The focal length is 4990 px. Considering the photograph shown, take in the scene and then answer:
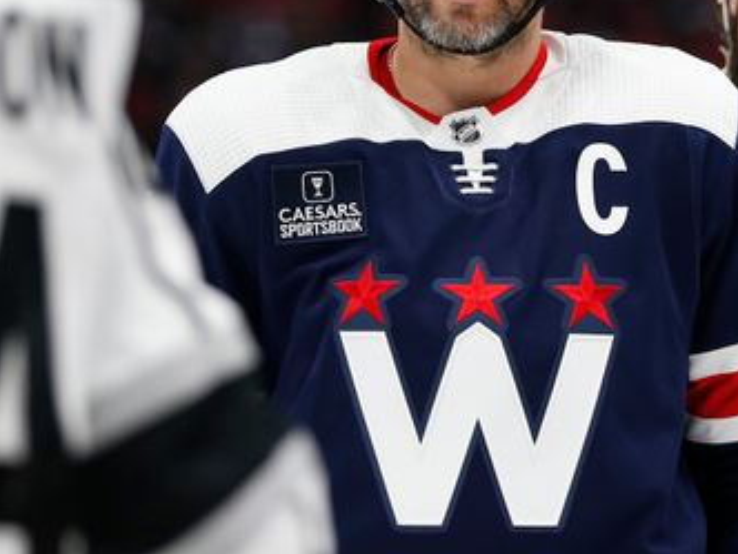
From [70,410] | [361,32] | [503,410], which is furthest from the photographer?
[361,32]

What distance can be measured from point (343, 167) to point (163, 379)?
2369 millimetres

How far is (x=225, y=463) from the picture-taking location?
2.14 m

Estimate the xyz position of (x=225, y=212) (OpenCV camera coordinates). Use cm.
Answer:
(-13, -6, 451)

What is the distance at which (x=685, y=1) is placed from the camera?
25706 mm

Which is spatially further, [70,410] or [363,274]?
[363,274]

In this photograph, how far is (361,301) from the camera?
14.4ft

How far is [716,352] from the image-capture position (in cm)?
448

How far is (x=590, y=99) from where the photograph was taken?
457 centimetres

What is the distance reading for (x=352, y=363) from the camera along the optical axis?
4353 mm

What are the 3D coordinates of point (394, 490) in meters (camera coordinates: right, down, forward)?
(0.02, 0.18, 4.32)

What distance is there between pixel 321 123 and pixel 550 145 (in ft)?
0.72

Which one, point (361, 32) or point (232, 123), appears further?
point (361, 32)

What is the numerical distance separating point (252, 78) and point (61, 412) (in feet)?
8.33

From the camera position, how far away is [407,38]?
15.3 feet

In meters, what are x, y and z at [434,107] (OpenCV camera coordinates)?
(0.06, -0.16, 4.60)

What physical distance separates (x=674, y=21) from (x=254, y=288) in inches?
832

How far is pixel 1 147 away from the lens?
2109 mm

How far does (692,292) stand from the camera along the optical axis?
4453 mm

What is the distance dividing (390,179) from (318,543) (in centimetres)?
228

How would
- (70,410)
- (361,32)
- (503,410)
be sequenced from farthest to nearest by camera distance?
(361,32) > (503,410) > (70,410)

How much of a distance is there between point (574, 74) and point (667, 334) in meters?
0.35

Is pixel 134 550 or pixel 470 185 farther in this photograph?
pixel 470 185
